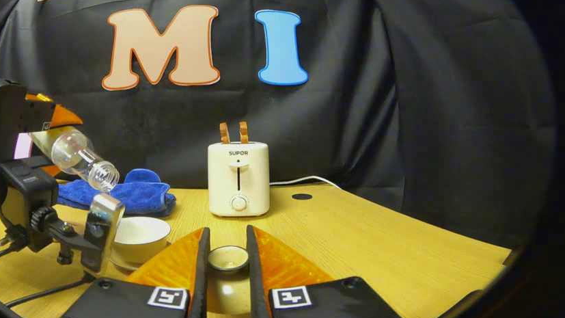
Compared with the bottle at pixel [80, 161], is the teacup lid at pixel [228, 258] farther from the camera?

no

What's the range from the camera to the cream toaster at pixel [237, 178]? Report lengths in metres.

0.44 metres

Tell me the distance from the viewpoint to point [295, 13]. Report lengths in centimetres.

67 centimetres

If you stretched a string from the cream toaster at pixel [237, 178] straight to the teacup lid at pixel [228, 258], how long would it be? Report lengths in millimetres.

321 millimetres

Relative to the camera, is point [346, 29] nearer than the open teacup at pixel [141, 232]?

no

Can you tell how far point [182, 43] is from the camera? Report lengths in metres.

0.55 metres

